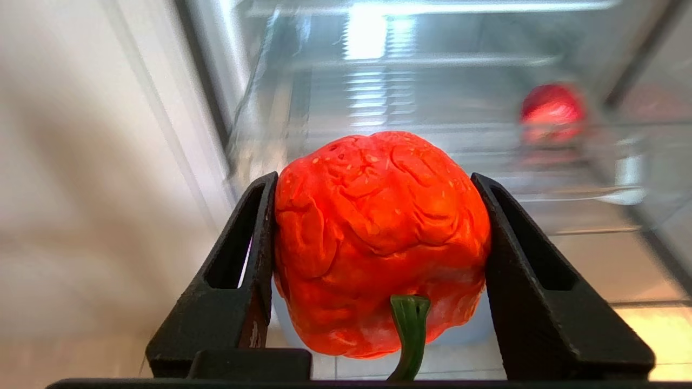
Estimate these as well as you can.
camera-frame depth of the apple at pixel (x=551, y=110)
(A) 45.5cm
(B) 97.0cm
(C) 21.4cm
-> A
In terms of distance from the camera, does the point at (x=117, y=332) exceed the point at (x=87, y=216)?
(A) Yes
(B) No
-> A
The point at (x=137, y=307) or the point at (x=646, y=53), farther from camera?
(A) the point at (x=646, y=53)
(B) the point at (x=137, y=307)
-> B
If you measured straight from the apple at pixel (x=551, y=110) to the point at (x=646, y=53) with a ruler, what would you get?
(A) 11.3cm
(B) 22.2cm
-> A
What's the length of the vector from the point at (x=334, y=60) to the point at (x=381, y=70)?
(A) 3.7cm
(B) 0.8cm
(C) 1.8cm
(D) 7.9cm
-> D
